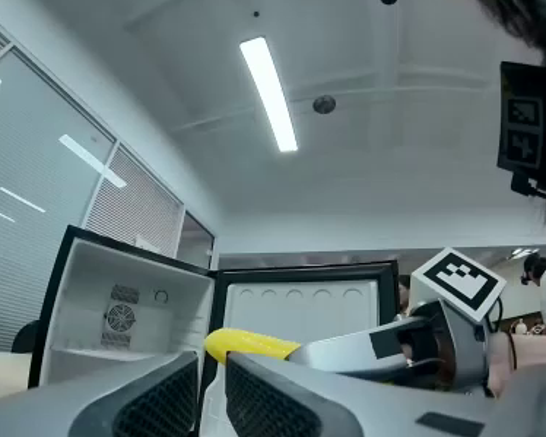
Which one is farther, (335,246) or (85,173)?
(335,246)

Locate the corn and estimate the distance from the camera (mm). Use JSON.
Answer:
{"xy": [251, 344], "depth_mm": 161}

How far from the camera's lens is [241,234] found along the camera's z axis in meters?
3.144

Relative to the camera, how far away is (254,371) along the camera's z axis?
0.259 ft

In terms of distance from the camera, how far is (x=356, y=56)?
2.059 m

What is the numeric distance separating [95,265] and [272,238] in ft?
8.591

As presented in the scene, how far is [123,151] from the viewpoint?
1579mm

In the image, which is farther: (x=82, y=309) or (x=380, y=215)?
(x=380, y=215)

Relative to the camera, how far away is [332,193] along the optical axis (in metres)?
3.098

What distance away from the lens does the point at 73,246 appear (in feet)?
1.056

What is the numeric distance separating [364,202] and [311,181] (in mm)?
766

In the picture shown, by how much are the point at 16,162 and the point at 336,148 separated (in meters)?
3.359

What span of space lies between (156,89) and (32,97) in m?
1.415

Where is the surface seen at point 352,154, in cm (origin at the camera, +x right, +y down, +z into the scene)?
(116.4, -92.3, 324.0)

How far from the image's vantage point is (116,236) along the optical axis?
1418 mm

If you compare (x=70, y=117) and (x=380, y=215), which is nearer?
(x=70, y=117)

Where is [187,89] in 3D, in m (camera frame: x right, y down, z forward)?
(-0.877, -1.478, 2.191)

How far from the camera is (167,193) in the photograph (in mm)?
2129
